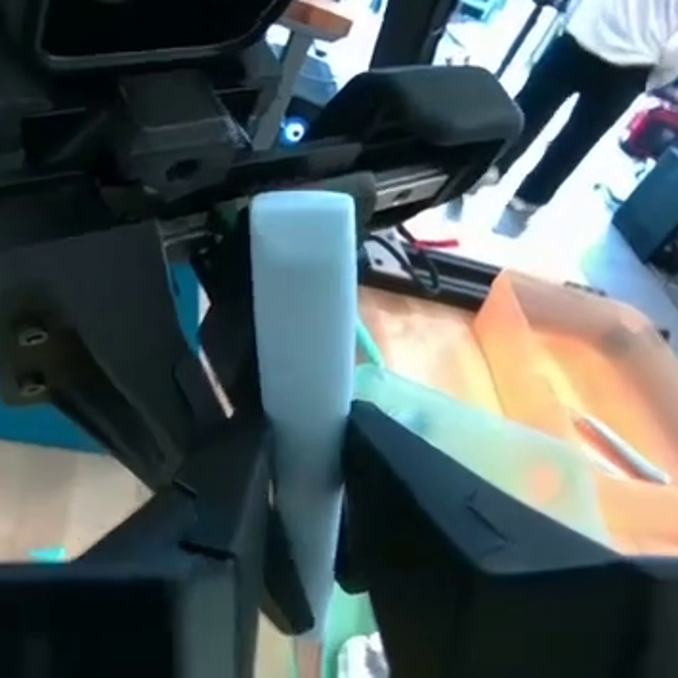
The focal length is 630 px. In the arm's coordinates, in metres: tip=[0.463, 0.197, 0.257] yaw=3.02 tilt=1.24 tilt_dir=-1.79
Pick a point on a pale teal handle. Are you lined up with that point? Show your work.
Pale teal handle: pixel (298, 430)
Spot straight below the gripper: (321, 438)
Gap right in the picture ≈ -0.007 m
Gap up in the picture ≈ -0.008 m
Picture right, in the arm's axes = (cos(yaw), sin(yaw)) = (cos(3.02), sin(3.02)) = (-0.993, 0.121)
Picture up, in the arm's axes = (-sin(yaw), cos(yaw)) = (-0.121, -0.993)
Move = gap right × picture right + gap up × picture up = -0.007 × (-0.993, 0.121) + (-0.008) × (-0.121, -0.993) = (0.008, 0.007) m
Goal = tip + move = (0.463, 0.197) + (0.008, 0.007) = (0.471, 0.204) m
Length of the move = √(0.008² + 0.007²) = 0.011 m
Lined up (within 0.02 m)? 0.011 < 0.02, so yes
